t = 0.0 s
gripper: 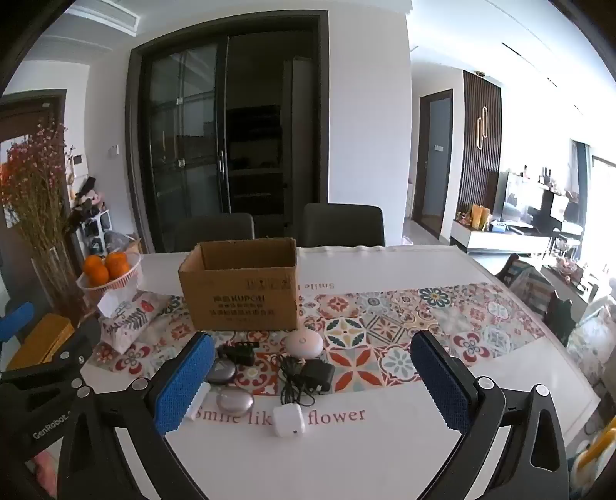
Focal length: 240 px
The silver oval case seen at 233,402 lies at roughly 0.301 meters from the camera.
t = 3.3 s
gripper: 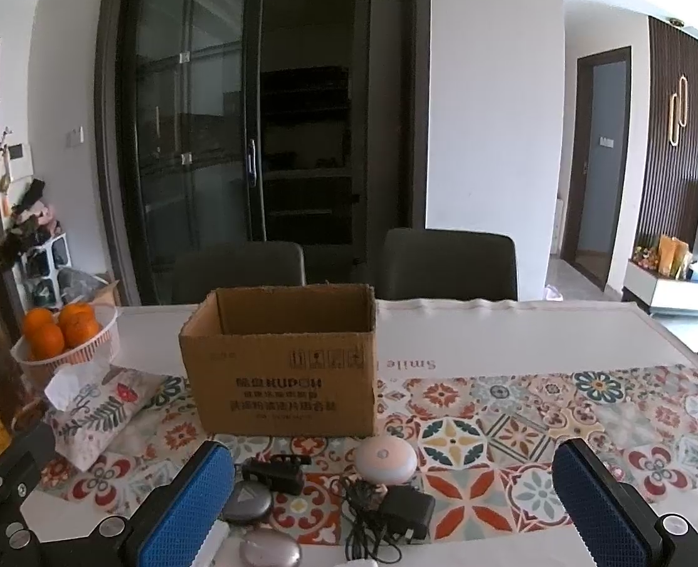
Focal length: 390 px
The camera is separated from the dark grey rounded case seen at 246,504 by 0.341 meters.
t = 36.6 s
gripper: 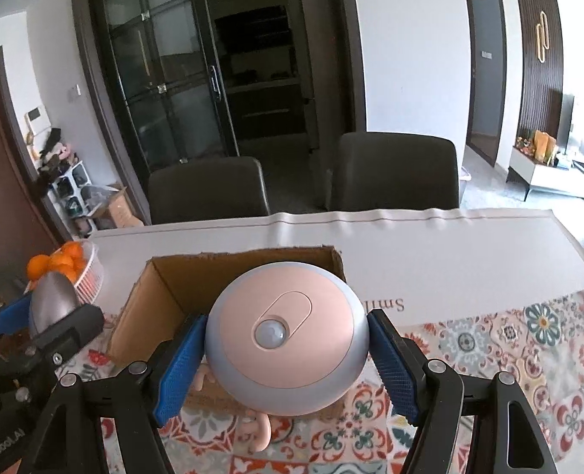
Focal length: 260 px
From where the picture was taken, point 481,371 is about 0.261 meters away.
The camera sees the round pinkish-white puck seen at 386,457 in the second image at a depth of 0.391 meters.
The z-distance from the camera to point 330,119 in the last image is 1.422 meters.
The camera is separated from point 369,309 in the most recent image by 0.382 meters.
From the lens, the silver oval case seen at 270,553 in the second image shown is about 0.284 meters away.
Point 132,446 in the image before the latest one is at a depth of 0.449 meters.
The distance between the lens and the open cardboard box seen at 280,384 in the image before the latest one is 0.433 meters.
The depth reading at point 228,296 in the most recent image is 0.105 meters.
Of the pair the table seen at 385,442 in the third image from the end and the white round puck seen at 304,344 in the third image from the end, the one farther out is the white round puck.
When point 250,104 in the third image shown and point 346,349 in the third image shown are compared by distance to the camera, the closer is point 346,349 in the third image shown.
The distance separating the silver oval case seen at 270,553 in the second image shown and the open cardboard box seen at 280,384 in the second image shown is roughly 0.195 meters.
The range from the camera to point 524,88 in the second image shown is 1.377 meters.
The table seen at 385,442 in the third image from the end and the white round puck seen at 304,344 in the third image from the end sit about 0.225 meters from each other.
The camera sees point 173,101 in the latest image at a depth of 1.282 meters.
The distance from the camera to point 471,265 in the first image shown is 0.750 meters.
